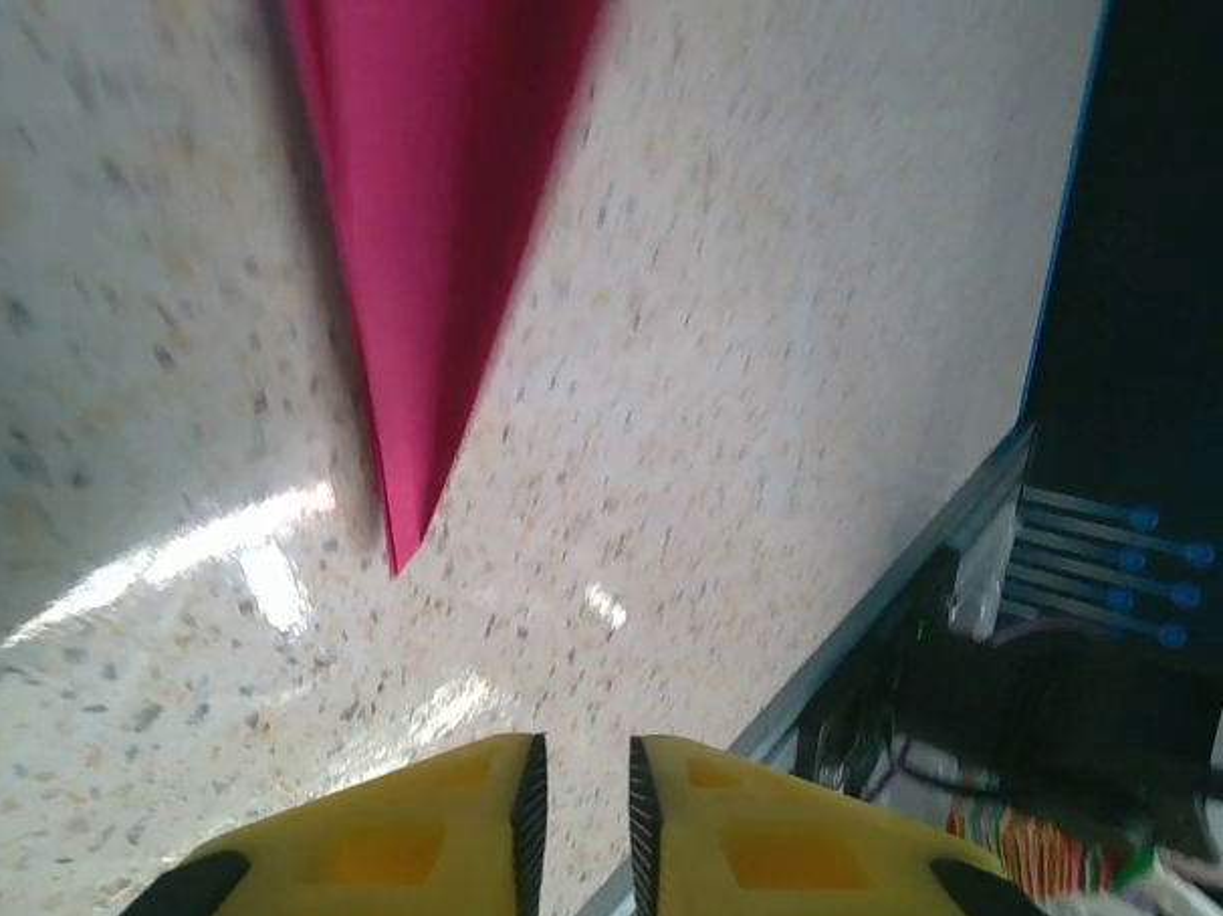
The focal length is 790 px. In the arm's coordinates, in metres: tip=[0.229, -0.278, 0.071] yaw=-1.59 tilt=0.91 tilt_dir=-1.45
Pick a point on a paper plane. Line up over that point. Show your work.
Paper plane: at (436, 220)
Going straight down, the gripper lands at: (294, 607)
Offset right in the picture: about 0.034 m
Offset up in the picture: about 0.060 m
Picture right, in the arm's axes = (cos(yaw), sin(yaw)) = (cos(-1.59), sin(-1.59)) = (-0.019, -1.000)
Picture up, in the arm's axes = (-sin(yaw), cos(yaw)) = (1.000, -0.019)
Move = offset right * picture right + offset up * picture up = 0.034 * (-0.019, -1.000) + 0.060 * (1.000, -0.019) = (0.059, -0.035) m
Goal = tip + move = (0.229, -0.278) + (0.059, -0.035) = (0.288, -0.313) m
Length of the move = sqrt(0.059^2 + (-0.035)^2) = 0.069 m
Lined up to begin with (within 0.02 m)? 0.069 >= 0.02, so no
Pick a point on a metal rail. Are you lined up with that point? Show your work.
Metal rail: at (836, 648)
Going straight down, the gripper lands at: (294, 607)
Offset right in the picture: about 0.263 m
Offset up in the picture: about -0.138 m
Picture right, in the arm's axes = (cos(yaw), sin(yaw)) = (cos(-1.59), sin(-1.59)) = (-0.019, -1.000)
Picture up, in the arm's axes = (-sin(yaw), cos(yaw)) = (1.000, -0.019)
Move = offset right * picture right + offset up * picture up = 0.263 * (-0.019, -1.000) + (-0.138) * (1.000, -0.019) = (-0.143, -0.260) m
Goal = tip + move = (0.229, -0.278) + (-0.143, -0.260) = (0.086, -0.538) m
Length of the move = sqrt((-0.143)^2 + (-0.260)^2) = 0.297 m
Lined up (within 0.02 m)? 0.297 >= 0.02, so no
